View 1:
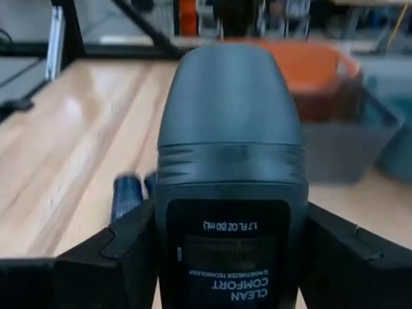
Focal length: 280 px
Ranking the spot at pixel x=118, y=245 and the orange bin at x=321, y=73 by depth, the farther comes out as the orange bin at x=321, y=73.
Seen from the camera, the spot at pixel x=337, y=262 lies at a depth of 68 millimeters.
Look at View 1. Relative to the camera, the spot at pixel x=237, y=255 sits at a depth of 74 millimeters.
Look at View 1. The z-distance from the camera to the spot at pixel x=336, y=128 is 267 millimeters.
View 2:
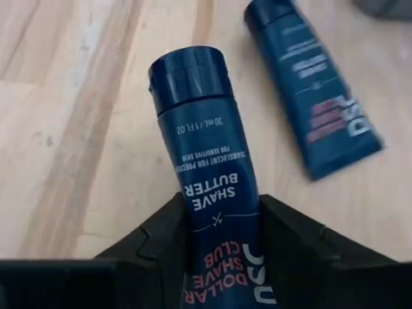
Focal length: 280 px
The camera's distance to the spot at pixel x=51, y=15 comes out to 181 millimeters.
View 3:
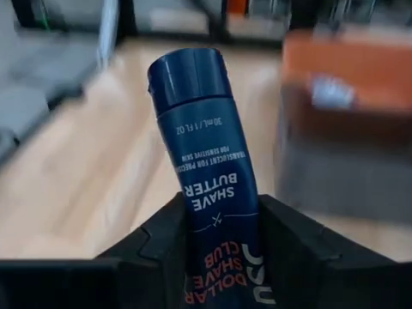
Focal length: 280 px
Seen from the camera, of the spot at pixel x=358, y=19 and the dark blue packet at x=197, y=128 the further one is the spot at pixel x=358, y=19.
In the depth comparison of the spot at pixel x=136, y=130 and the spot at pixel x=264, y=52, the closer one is the spot at pixel x=136, y=130.
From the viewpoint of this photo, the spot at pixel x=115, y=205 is 287 millimeters away.
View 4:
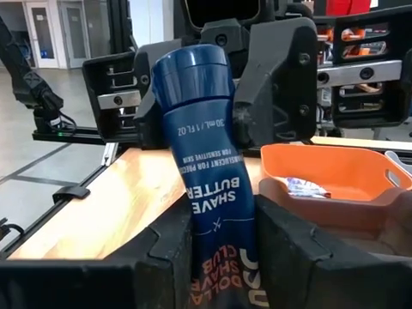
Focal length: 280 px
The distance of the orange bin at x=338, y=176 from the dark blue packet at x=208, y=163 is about 484 millimeters.
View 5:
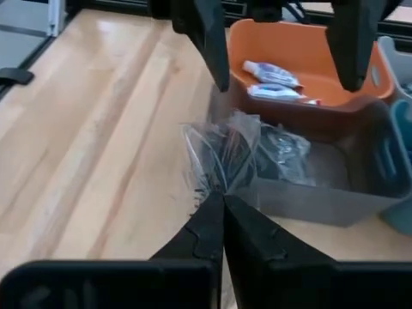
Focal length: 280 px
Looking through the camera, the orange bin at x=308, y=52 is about 432 millimeters away.
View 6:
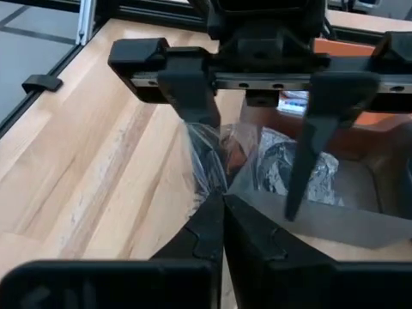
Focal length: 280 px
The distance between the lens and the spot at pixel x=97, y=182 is 333 millimeters.
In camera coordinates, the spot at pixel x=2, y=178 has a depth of 326 millimeters.
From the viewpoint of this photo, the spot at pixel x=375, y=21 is 610 millimeters away.
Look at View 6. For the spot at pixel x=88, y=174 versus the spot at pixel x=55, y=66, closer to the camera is the spot at pixel x=88, y=174.
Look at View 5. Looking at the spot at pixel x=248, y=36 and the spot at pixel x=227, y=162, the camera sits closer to the spot at pixel x=227, y=162.
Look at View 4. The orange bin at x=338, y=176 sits 511 millimeters from the camera.
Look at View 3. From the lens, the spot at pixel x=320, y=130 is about 366 millimeters away.
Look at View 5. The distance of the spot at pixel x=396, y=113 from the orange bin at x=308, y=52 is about 162 millimeters.
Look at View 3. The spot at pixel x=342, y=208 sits 268 millimeters from the camera.
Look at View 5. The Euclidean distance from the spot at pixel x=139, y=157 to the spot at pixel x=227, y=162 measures 236 millimeters.
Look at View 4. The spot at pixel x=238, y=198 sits 92 millimeters from the camera.
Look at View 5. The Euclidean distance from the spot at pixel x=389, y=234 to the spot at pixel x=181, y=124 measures 279 millimeters.
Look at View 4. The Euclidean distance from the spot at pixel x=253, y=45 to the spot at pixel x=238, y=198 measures 80 millimeters.
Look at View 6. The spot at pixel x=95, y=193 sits 323 millimeters from the camera.
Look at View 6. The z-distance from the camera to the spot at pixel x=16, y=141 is 361 millimeters.
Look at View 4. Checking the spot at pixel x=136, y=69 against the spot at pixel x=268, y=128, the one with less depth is the spot at pixel x=268, y=128.
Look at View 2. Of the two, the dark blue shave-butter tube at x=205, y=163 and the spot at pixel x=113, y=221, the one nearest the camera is the dark blue shave-butter tube at x=205, y=163.
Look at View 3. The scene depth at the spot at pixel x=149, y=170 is 326 millimeters.
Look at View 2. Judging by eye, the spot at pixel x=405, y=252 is 135 millimeters from the camera.
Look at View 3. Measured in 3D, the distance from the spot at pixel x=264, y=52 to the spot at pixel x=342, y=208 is 401 millimeters.
